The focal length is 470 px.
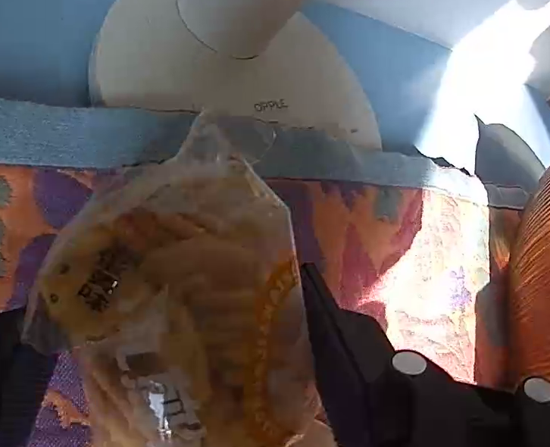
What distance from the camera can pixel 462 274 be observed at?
0.887 feet

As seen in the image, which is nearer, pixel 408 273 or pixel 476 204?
pixel 408 273

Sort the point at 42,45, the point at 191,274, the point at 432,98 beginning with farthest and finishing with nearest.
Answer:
the point at 432,98 > the point at 42,45 > the point at 191,274

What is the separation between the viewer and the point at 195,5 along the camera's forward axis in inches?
7.51

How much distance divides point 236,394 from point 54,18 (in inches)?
6.84

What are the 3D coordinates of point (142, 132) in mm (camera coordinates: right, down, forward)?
(-45, -31, 152)

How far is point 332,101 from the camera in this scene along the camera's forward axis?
24.1 cm

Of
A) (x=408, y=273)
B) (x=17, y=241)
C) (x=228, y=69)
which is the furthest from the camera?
(x=408, y=273)

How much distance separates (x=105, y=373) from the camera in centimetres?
8.8

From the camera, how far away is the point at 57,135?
136mm

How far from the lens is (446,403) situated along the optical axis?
75mm

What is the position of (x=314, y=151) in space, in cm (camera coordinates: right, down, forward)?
(1.7, -3.0, 19.3)

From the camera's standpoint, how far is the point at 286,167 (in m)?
0.182

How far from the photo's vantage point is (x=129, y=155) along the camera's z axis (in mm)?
148

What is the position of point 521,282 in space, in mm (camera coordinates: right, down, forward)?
(149, 40, 252)

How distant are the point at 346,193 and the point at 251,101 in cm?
6.0

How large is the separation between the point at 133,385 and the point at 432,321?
0.193 m

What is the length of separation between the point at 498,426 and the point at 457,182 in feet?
0.778

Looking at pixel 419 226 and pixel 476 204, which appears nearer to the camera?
pixel 419 226

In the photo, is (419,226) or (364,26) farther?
(364,26)

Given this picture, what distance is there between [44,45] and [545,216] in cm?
27.8

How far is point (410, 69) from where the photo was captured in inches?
14.09

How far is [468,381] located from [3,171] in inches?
10.22
